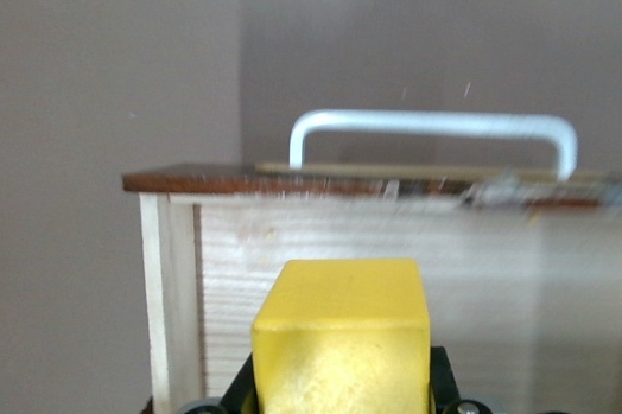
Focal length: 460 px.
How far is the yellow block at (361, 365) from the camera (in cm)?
12.9
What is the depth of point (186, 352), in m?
0.299
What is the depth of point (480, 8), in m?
0.378
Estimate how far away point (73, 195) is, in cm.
41.3
